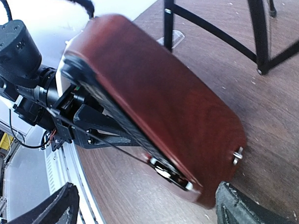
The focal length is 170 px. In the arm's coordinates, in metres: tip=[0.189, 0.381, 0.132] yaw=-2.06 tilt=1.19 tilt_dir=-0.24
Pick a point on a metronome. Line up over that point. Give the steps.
Metronome: at (156, 111)
Where the gripper would land: (200, 204)
Offset right in the image ≈ 0.026 m (as if seen from straight overhead; perspective puts the point's pixel left of the landing spot)
Offset up in the image ≈ 0.032 m
Image right, in the arm's axes = (cos(yaw), sin(yaw)) = (cos(-2.06), sin(-2.06)) = (-0.470, -0.883)
Image up, in the arm's axes = (-sin(yaw), cos(yaw)) = (0.883, -0.470)
Move = offset right * image right + offset up * image up = 0.026 * (-0.470, -0.883) + 0.032 * (0.883, -0.470) = (0.016, -0.038) m
New position = tip + move = (0.189, 0.381) + (0.016, -0.038) = (0.205, 0.343) m
Distance to move = sqrt(0.016^2 + (-0.038)^2) = 0.041 m
Lined up before the move (within 0.02 m)? 0.041 >= 0.02, so no
